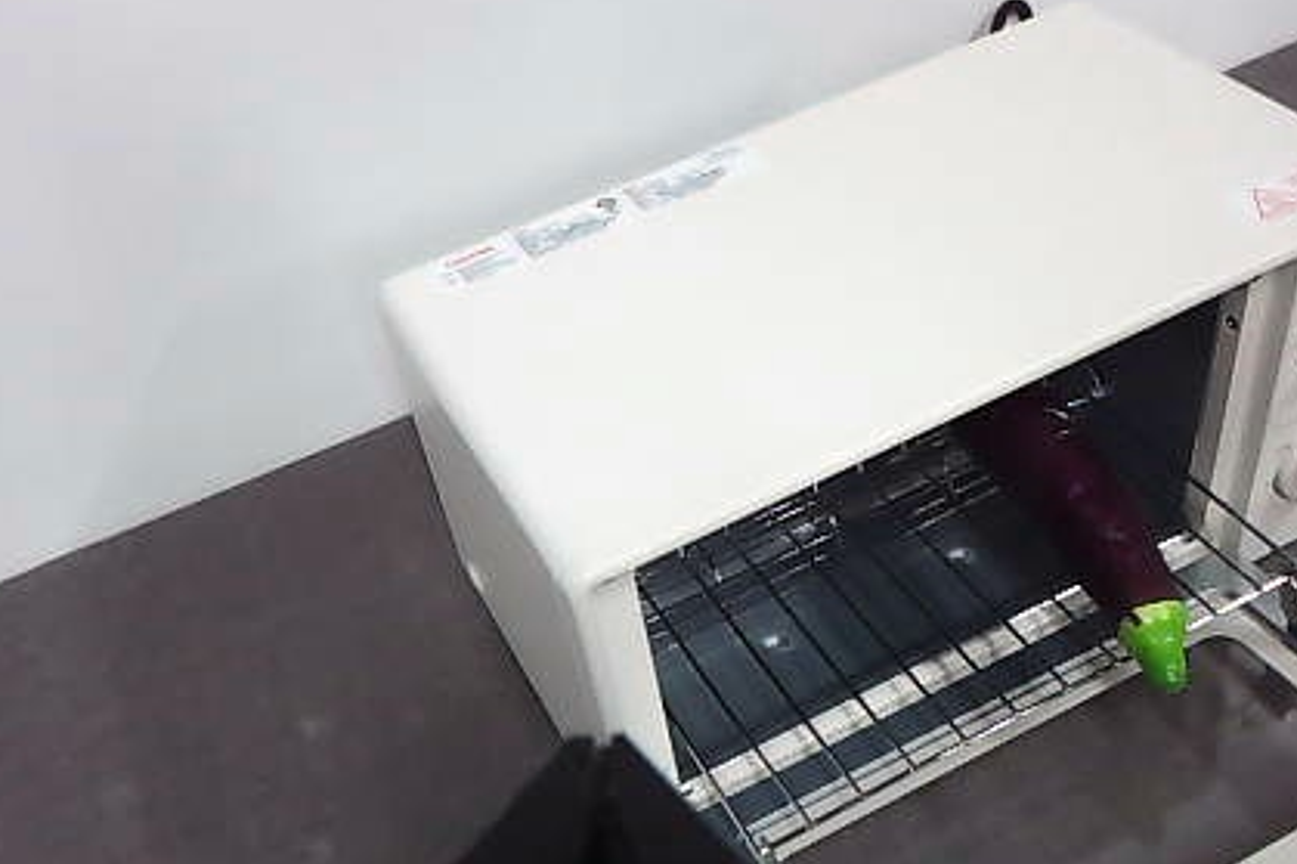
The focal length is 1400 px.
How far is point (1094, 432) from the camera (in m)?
0.680
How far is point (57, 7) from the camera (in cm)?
65.1
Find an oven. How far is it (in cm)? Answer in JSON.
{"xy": [691, 382], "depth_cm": 51.2}
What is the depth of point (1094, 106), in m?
0.600
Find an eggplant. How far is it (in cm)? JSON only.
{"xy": [1029, 444], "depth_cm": 57.8}
